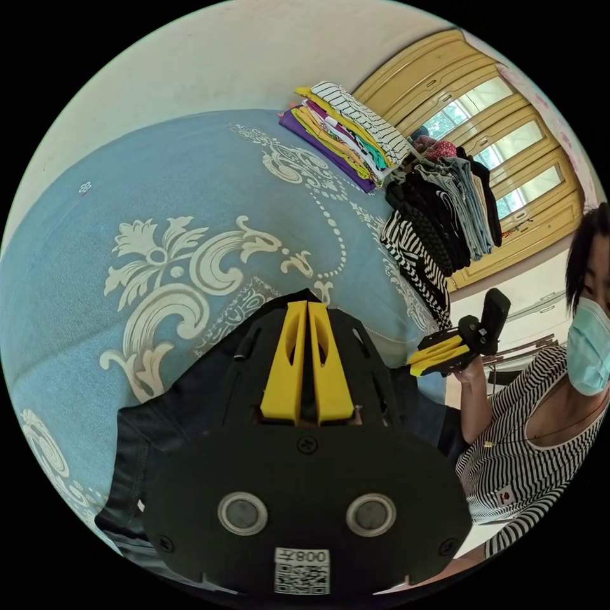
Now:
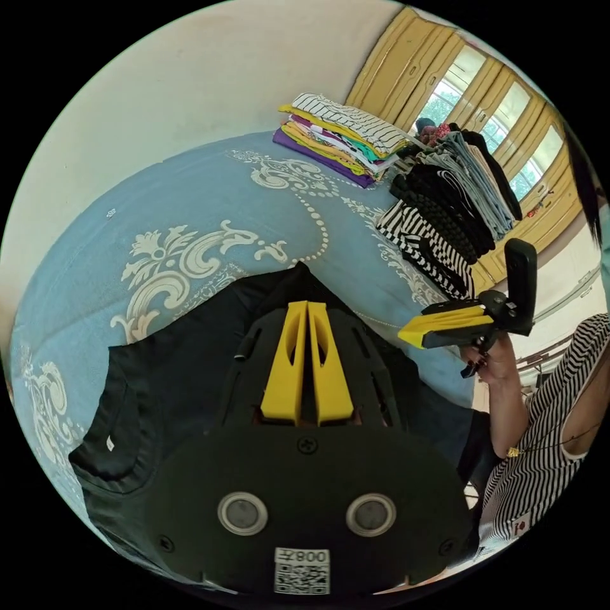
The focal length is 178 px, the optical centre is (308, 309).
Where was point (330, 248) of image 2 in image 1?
[347, 262]
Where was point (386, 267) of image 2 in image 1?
[389, 283]
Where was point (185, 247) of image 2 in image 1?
[194, 249]
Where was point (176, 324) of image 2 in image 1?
[206, 362]
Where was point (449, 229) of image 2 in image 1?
[434, 244]
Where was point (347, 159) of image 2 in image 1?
[355, 160]
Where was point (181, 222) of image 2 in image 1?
[184, 212]
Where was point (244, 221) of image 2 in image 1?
[263, 220]
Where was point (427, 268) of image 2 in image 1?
[418, 284]
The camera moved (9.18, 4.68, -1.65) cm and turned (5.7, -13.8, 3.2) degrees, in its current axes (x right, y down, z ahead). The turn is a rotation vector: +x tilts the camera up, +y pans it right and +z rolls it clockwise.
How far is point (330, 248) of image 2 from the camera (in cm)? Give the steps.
In image 1: (347, 262)
Lens distortion: small
Corrected for the turn = (347, 262) rotated by (-5.7, 13.8, -3.2) degrees = (391, 274)
Shift in x = 391 − 330 = 61 px
Pixels from centre = 391 − 308 = 83 px
Depth = (focal length × move right − pixels from centre × move ahead) ÷ shift = (178 × 9.18 − 83 × (-1.65)) ÷ 61 = (1634.04 − (-136.95)) ÷ 61 = 1770.99 ÷ 61 = 29.0 cm
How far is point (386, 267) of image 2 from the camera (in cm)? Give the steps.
In image 1: (389, 283)
Lens distortion: too large to triangulate
Depth ≈ 30.7 cm
